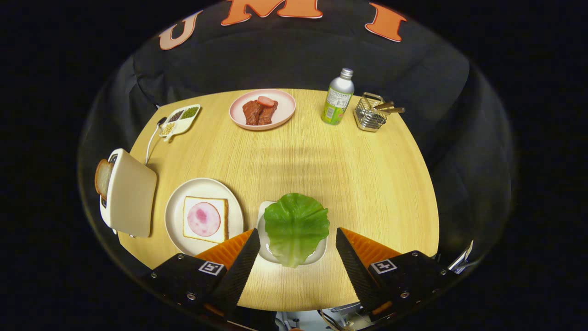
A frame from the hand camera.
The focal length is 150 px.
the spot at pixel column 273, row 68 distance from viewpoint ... 47 centimetres
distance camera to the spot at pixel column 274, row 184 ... 33 centimetres
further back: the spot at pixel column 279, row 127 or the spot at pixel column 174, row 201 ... The spot at pixel column 279, row 127
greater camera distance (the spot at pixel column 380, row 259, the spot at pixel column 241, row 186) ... The spot at pixel column 241, row 186
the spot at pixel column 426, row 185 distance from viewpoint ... 35 centimetres
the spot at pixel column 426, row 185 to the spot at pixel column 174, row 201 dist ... 71 centimetres
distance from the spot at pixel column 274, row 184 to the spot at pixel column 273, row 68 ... 53 centimetres
